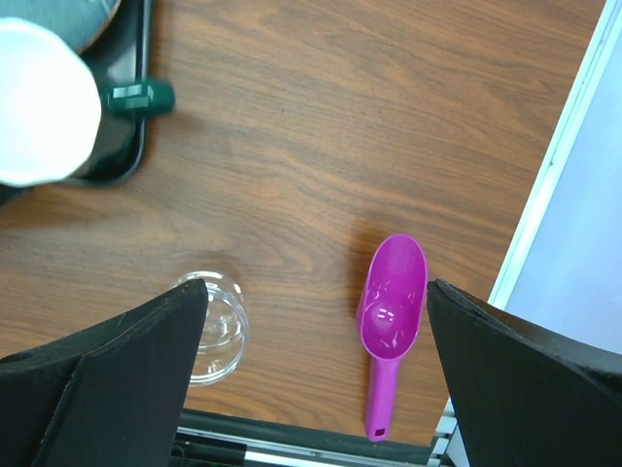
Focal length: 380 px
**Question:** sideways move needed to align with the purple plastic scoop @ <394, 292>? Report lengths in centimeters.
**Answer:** About 7.3 cm to the right, I think.

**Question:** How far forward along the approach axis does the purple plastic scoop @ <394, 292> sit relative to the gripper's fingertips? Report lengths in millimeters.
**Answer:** 112 mm forward.

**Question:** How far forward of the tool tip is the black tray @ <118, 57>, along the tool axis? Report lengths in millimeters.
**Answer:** Close to 224 mm.

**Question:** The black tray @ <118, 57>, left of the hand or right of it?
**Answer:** The black tray @ <118, 57>? left.

